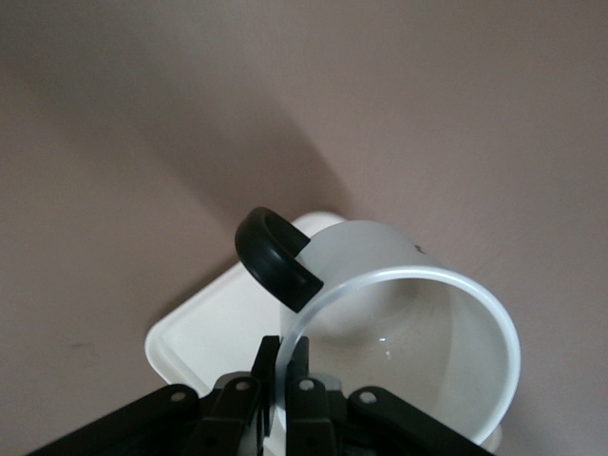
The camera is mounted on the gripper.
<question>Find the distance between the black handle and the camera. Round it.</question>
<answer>13 cm</answer>
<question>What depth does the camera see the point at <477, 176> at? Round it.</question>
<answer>30 cm</answer>
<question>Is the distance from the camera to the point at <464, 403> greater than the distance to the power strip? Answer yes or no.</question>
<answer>I can't see the power strip here.</answer>
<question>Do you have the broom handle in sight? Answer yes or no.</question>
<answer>no</answer>
